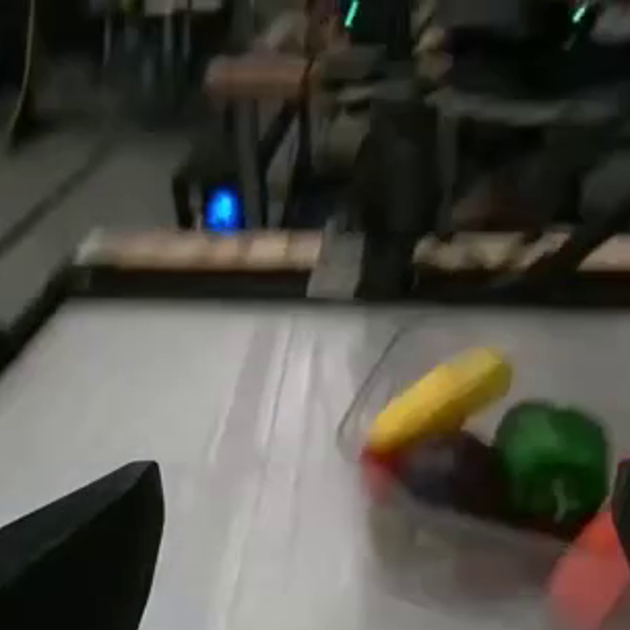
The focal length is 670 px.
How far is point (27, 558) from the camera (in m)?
0.072
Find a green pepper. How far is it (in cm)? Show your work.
Location: (550, 459)
Edges: (539, 514), (563, 405)
Span in pixels = √((563 - 539)² + (514 - 405)²) = 112 px
Actual span ≈ 7.1 cm
Distance from the camera = focal length × actual span / span in pixels = 670 × 7.1 / 112 = 42.5 cm
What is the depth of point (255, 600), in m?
0.414
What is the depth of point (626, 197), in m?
0.619
